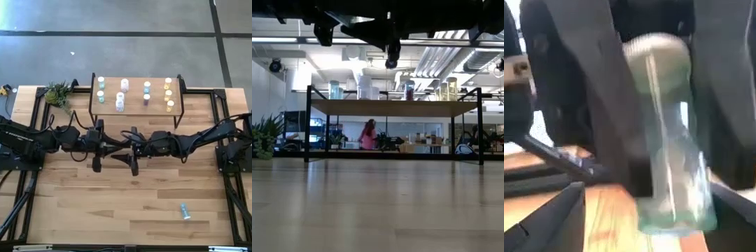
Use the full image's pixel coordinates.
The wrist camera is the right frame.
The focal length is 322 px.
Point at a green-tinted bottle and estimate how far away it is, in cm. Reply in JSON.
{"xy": [675, 209], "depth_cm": 8.5}
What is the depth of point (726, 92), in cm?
8.1
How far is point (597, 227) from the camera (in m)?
0.438
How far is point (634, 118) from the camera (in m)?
0.081
